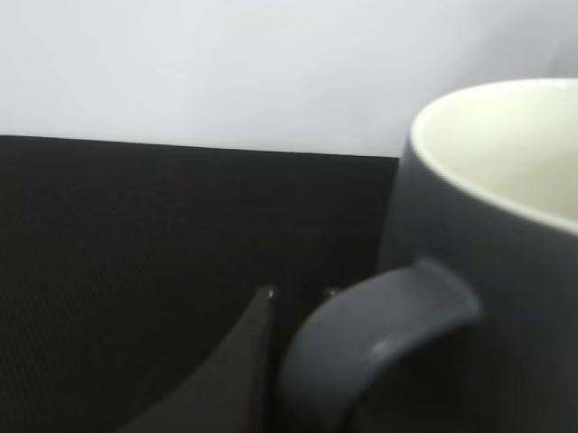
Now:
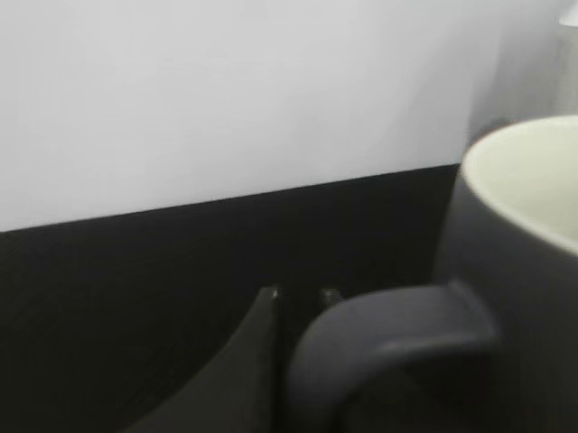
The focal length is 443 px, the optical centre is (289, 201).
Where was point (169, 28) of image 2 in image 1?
out of view
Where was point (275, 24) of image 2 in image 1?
out of view
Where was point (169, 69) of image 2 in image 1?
out of view
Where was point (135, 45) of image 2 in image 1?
out of view
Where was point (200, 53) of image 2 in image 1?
out of view
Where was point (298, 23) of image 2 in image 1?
out of view
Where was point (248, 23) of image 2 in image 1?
out of view
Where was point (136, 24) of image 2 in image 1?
out of view
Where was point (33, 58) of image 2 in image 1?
out of view
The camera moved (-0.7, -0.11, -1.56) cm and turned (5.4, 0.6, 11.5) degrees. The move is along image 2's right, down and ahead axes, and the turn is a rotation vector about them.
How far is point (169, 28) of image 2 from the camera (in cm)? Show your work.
Same point in image 1: out of view, so can't triangulate
Depth ≈ 35.0 cm
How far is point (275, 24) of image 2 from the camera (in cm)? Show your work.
Same point in image 1: out of view, so can't triangulate
Depth ≈ 36.6 cm
